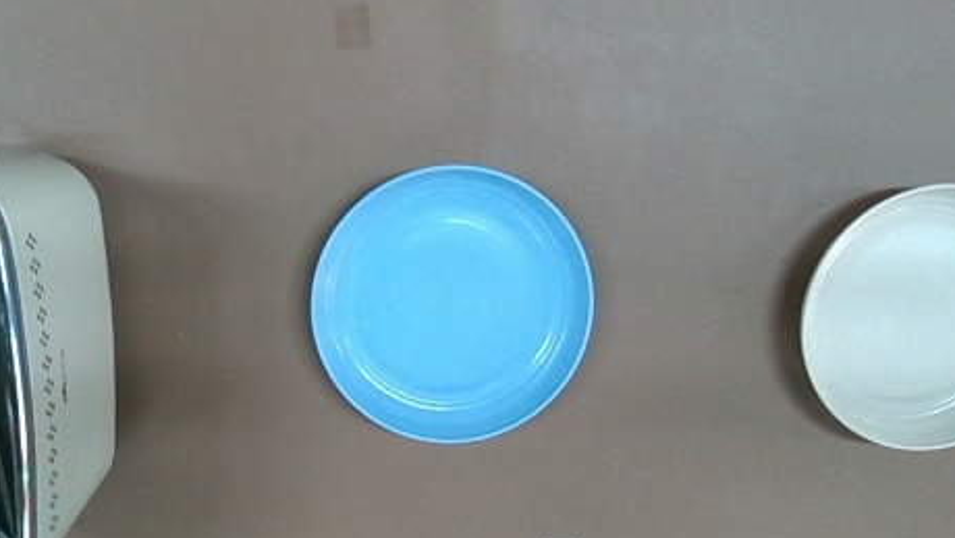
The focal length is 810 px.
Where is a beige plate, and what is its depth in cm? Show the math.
Position in the image: (918, 316)
Opposite edges: (908, 190), (908, 449)
Size in pixels = 449 - 190 = 259 px
True size ≈ 19.4 cm
Distance from the camera = focal length × true size / size in pixels = 810 × 19.4 / 259 = 60.7 cm
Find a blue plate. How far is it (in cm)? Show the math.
Position in the image: (451, 304)
Opposite edges: (352, 404), (552, 204)
Size in pixels = √((552 - 352)² + (404 - 204)²) = 283 px
True size ≈ 19.8 cm
Distance from the camera = focal length × true size / size in pixels = 810 × 19.8 / 283 = 56.7 cm
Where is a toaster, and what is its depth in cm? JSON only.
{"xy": [55, 354], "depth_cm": 44.4}
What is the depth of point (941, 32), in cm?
56.8
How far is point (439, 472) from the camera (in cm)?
60.3
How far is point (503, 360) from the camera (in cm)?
58.1
